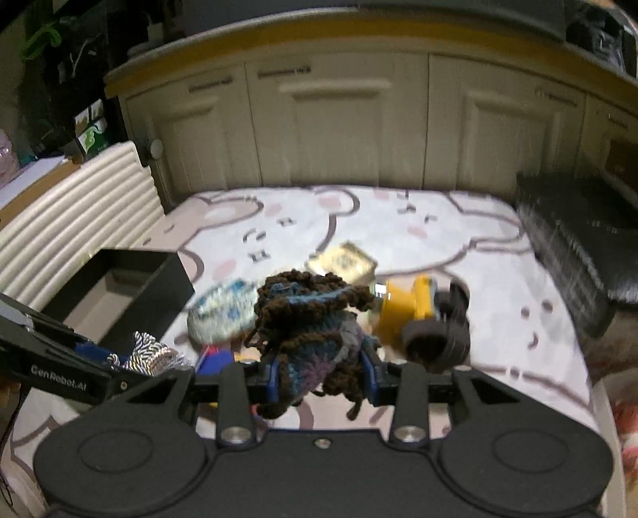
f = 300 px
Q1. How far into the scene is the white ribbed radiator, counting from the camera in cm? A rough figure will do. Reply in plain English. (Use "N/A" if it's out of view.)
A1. Maybe 38 cm.

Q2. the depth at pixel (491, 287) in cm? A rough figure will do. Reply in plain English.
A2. I'd estimate 35 cm.

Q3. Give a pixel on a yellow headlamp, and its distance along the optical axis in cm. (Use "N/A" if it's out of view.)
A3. (415, 311), 27 cm

